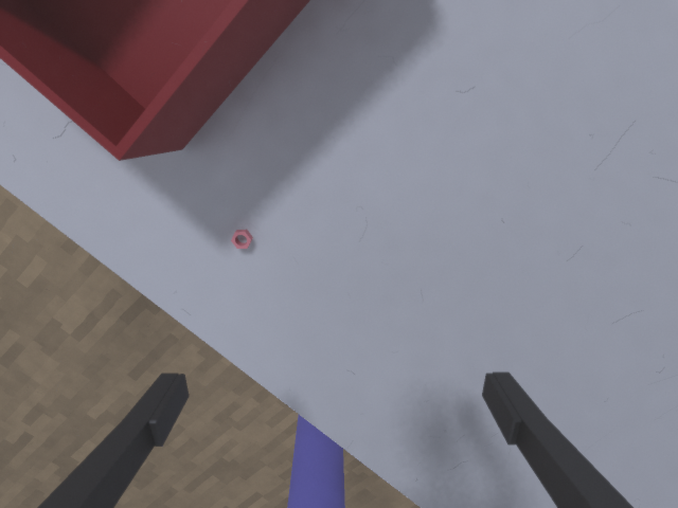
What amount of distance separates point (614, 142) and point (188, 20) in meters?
0.218

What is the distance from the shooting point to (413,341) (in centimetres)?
22.2

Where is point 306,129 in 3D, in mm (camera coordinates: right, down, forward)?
(-16, -63, 177)

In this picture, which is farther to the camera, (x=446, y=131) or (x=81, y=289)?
(x=81, y=289)

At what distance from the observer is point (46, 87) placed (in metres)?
0.117

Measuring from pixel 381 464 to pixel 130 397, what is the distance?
51.96 inches

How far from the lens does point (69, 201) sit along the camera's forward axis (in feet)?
0.615

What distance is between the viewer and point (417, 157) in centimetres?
18.2

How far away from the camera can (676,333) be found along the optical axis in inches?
8.80

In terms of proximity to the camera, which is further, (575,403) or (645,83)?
(575,403)

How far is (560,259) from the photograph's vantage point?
20.4cm

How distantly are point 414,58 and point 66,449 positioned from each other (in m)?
1.805

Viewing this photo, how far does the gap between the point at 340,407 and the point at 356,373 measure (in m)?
0.031

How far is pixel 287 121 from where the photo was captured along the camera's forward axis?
0.575 ft

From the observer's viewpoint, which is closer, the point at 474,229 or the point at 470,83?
the point at 470,83

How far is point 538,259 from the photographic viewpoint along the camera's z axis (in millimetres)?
204

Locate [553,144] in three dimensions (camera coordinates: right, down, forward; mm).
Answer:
(111, -57, 181)

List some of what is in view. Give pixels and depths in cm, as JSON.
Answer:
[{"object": "nut", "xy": [238, 242], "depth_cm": 19.5}]
